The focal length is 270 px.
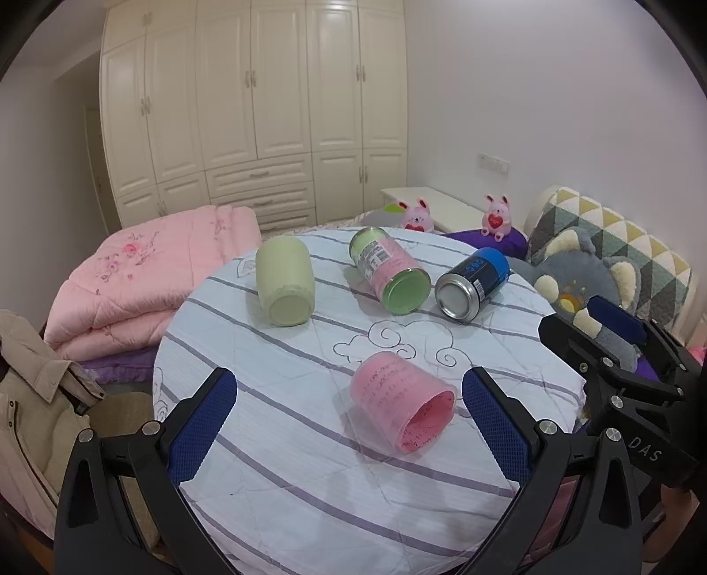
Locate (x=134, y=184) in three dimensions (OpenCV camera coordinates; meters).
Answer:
(-1.581, -0.789, 1.434)

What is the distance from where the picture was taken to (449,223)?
124.5 centimetres

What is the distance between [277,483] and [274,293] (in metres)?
0.194

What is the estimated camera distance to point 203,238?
100.5cm

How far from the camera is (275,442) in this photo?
0.195 metres

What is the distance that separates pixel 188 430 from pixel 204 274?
33.34 inches

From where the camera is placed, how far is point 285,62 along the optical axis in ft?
4.441

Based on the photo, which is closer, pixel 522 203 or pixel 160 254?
pixel 160 254

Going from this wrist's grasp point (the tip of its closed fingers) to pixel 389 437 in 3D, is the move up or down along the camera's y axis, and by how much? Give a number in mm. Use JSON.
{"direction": "down", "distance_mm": 70}

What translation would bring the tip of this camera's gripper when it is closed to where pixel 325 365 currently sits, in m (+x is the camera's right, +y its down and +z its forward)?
(-0.022, 0.040, 0.139)

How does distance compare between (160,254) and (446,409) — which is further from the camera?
(160,254)

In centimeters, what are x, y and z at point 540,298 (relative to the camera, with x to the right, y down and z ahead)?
(29.9, 1.1, 34.6)

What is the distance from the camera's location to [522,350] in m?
0.264

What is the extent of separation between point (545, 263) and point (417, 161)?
152.5 centimetres

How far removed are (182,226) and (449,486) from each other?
137.7 centimetres

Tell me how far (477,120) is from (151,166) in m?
2.166

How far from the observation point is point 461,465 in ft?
0.557

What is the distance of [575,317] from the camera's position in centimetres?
55.8

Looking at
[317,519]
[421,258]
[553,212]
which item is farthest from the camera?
[553,212]

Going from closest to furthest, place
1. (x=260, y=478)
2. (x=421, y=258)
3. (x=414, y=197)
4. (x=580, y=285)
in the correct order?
(x=260, y=478), (x=421, y=258), (x=580, y=285), (x=414, y=197)

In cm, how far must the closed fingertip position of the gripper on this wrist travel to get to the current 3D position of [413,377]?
7.9

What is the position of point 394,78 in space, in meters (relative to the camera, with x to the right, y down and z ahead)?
(0.365, -1.656, 1.620)

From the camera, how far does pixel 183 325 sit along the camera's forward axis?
31.9cm

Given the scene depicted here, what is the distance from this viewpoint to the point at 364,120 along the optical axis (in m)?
1.775

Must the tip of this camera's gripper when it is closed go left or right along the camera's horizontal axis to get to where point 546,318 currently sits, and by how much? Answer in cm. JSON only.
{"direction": "right", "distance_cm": 10.6}

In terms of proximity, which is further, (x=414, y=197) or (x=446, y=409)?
(x=414, y=197)

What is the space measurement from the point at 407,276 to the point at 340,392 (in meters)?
0.147
